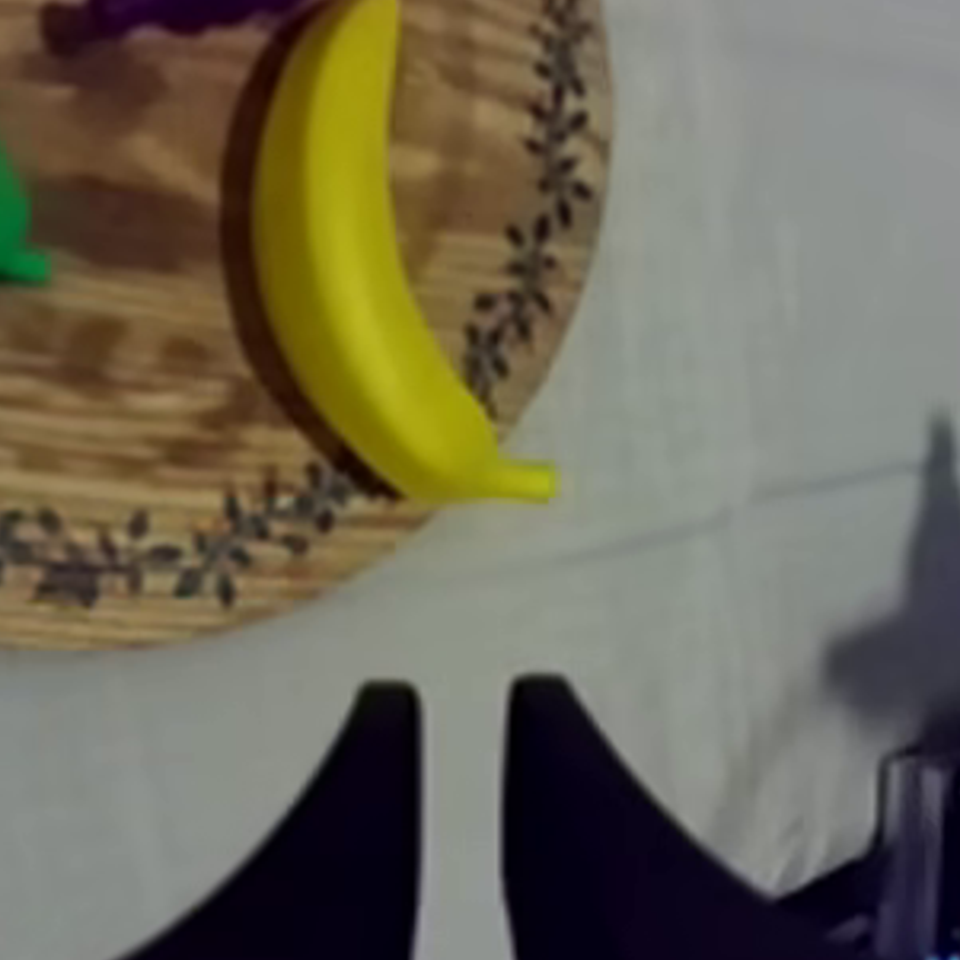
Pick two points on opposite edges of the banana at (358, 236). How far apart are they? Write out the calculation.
True size ≈ 13.5 cm
Opposite edges: (296, 49), (448, 503)
Size in pixels = √((448 − 296)² + (503 − 49)²) = 479 px
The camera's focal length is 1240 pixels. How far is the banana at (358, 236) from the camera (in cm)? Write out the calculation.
Distance from the camera = focal length × true size ÷ size in pixels = 1240 × 13.5 ÷ 479 = 34.9 cm
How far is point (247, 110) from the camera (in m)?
0.34
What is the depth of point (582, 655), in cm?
40.7
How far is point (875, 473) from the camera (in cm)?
49.0
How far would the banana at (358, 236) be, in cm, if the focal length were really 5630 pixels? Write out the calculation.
Distance from the camera = focal length × true size ÷ size in pixels = 5630 × 13.5 ÷ 479 = 158.7 cm
